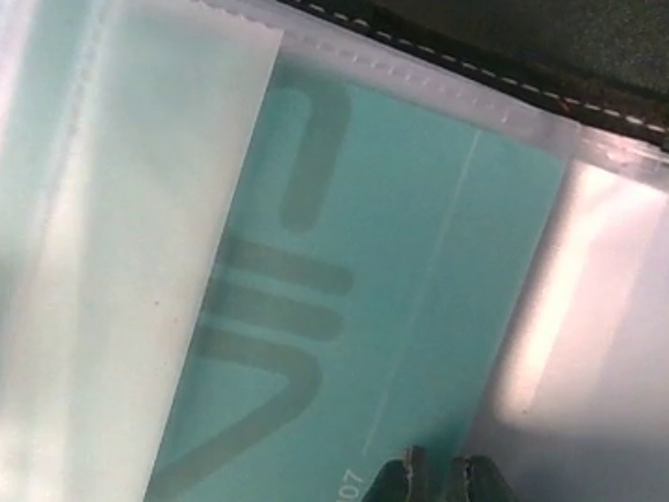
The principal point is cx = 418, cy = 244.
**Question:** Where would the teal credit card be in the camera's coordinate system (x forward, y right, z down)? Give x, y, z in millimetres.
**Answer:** (86, -4, -2)

